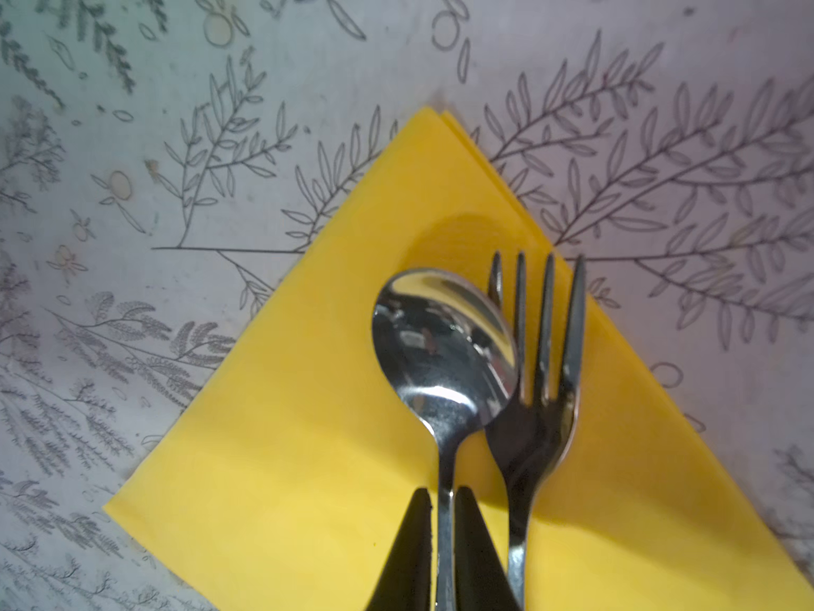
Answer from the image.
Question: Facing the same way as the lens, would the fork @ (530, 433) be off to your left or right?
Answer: Right

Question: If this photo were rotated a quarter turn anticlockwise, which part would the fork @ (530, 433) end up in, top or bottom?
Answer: Top

